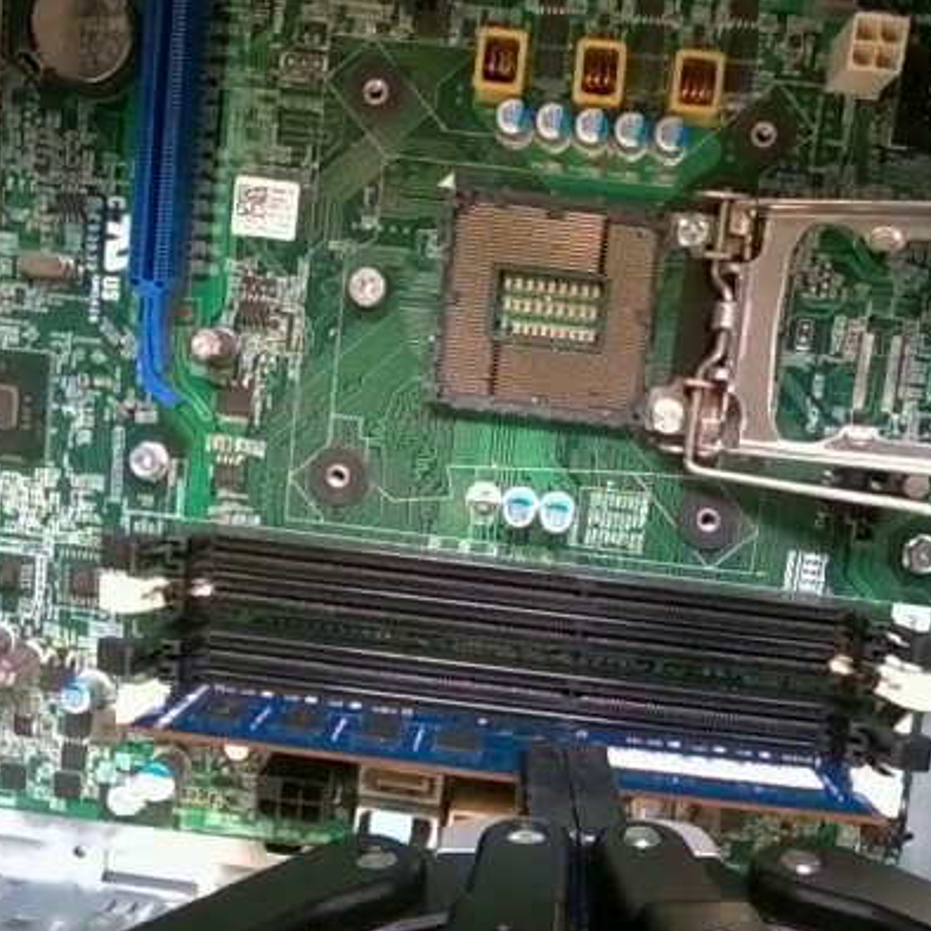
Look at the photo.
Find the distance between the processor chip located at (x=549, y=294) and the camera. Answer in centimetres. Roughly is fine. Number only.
18
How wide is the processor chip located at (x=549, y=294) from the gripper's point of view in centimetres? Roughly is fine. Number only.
4
